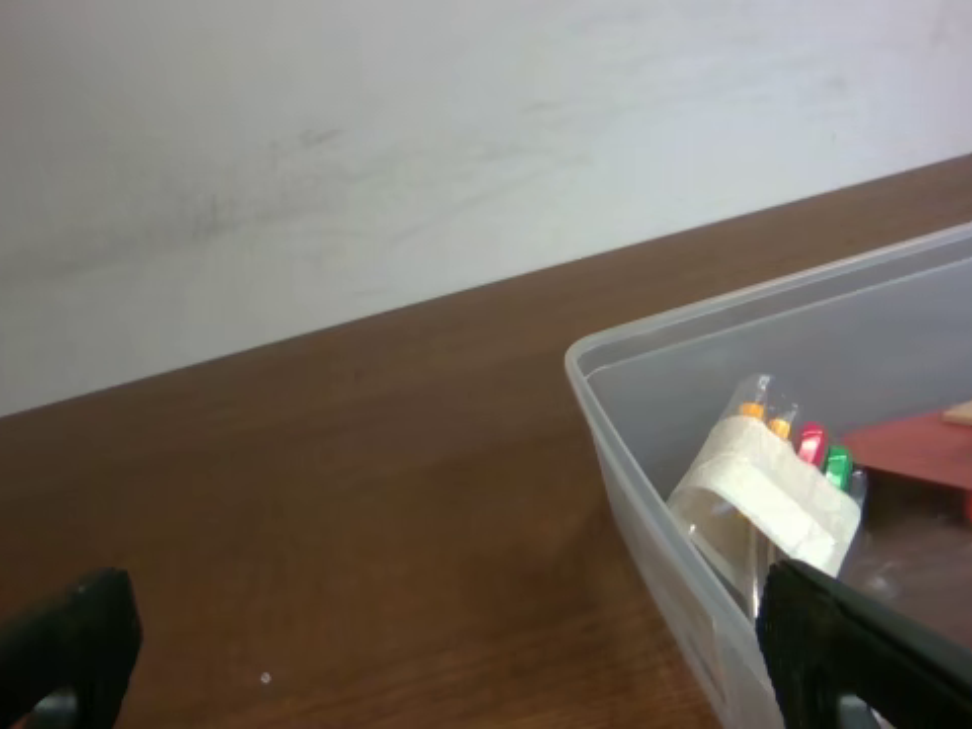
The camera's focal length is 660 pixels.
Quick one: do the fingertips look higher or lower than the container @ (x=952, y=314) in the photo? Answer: In the photo, the fingertips appear lower than the container @ (x=952, y=314).
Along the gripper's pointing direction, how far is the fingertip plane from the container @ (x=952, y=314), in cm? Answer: It's 22.5 cm.
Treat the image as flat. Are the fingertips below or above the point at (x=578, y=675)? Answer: The fingertips appear above the point at (x=578, y=675) in the image.
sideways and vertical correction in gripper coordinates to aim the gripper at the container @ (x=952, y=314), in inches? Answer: It's 9.5 in right and 1.8 in down in the gripper's frame.
